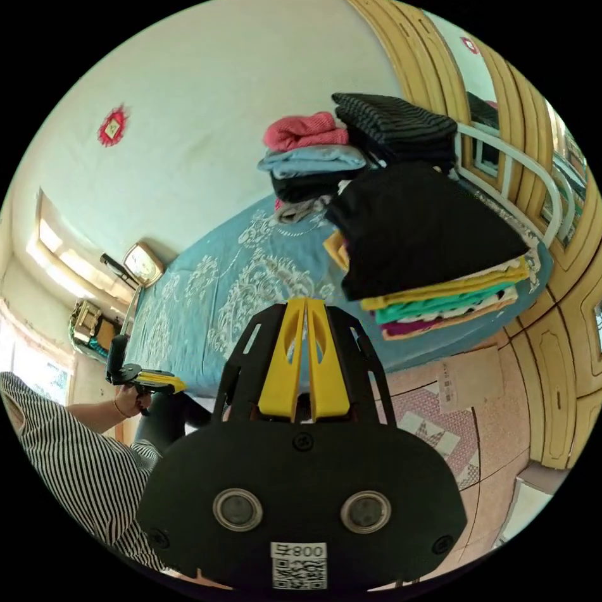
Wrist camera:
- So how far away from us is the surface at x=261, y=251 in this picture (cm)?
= 56.7
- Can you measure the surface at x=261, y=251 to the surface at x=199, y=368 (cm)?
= 40.8
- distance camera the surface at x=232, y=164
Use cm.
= 63.9
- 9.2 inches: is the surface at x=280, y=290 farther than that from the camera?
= Yep.
